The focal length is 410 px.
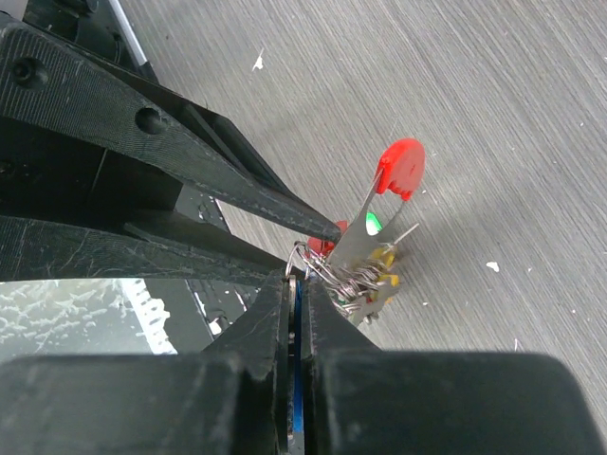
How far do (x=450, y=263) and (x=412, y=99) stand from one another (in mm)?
145

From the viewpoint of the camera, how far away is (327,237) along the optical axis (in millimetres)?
159

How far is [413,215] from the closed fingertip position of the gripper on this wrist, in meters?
0.23

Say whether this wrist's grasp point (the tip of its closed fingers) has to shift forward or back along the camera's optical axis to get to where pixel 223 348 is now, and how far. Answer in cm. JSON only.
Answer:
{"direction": "back", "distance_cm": 7.0}

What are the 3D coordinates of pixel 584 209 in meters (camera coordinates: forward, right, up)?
(0.318, 0.221, 0.014)

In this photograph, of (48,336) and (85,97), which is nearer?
(85,97)

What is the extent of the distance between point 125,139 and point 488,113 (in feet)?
1.01

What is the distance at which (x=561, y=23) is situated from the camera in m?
0.33

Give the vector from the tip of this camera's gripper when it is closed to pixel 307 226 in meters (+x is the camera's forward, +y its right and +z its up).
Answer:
(0.004, 0.004, 0.020)

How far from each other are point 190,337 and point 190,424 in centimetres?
38.8

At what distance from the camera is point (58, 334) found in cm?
43.3

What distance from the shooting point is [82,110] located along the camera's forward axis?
0.11 meters

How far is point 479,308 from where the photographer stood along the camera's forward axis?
0.33 m

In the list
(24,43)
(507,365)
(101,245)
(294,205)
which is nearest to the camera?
(507,365)

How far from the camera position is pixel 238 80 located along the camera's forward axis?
0.40m

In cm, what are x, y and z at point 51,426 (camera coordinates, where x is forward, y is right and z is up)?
(3.1, -1.9, -1.5)

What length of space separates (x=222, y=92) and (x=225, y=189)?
0.29 m

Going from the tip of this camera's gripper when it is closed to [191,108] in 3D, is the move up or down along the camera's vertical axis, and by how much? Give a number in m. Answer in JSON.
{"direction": "up", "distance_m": 0.068}

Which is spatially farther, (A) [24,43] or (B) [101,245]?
(B) [101,245]

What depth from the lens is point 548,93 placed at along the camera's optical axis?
0.33 m

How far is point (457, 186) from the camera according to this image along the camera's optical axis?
13.48 inches

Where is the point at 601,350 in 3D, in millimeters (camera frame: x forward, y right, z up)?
(310, 230, -95)

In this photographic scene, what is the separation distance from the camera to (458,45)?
1.140ft

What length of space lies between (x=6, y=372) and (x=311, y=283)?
0.10 metres

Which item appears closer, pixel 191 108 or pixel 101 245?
pixel 101 245

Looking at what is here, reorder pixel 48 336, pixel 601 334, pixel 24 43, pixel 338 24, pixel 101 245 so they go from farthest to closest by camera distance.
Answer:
pixel 48 336 > pixel 338 24 > pixel 601 334 > pixel 101 245 > pixel 24 43

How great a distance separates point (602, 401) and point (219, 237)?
12.85 inches
